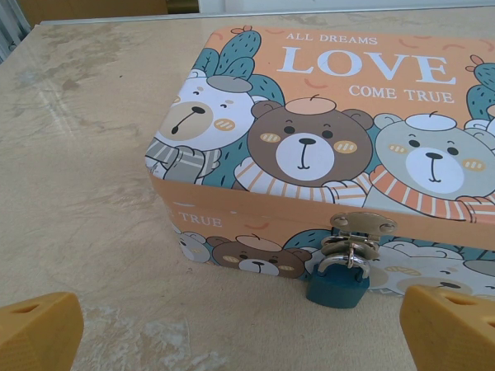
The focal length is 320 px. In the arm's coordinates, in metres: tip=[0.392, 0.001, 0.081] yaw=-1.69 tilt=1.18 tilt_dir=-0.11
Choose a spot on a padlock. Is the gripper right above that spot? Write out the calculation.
Padlock: pixel (337, 278)
Where the gripper would land: (248, 365)
Gap right in the image ≈ 0.042 m
Gap up in the image ≈ 0.030 m
Image right, in the arm's axes = (cos(yaw), sin(yaw)) = (cos(-1.69), sin(-1.69)) = (-0.119, -0.993)
Image up, in the arm's axes = (-sin(yaw), cos(yaw)) = (0.993, -0.119)
Move = gap right × image right + gap up × image up = 0.042 × (-0.119, -0.993) + 0.030 × (0.993, -0.119) = (0.025, -0.045) m
Target = tip + move = (0.392, 0.001) + (0.025, -0.045) = (0.417, -0.044) m
Distance to move = √(0.025² + (-0.045)²) = 0.051 m
Lined up (within 0.02 m)? 0.051 ≥ 0.02, so no
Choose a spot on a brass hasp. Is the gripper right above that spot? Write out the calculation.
Brass hasp: pixel (362, 225)
Where the gripper would land: (248, 365)
Gap right in the image ≈ 0.044 m
Gap up in the image ≈ 0.033 m
Image right, in the arm's axes = (cos(yaw), sin(yaw)) = (cos(-1.69), sin(-1.69)) = (-0.119, -0.993)
Image up, in the arm's axes = (-sin(yaw), cos(yaw)) = (0.993, -0.119)
Move = gap right × image right + gap up × image up = 0.044 × (-0.119, -0.993) + 0.033 × (0.993, -0.119) = (0.028, -0.048) m
Target = tip + move = (0.392, 0.001) + (0.028, -0.048) = (0.420, -0.047) m
Distance to move = √(0.028² + (-0.048)²) = 0.056 m
Lined up (within 0.02 m)? 0.056 ≥ 0.02, so no
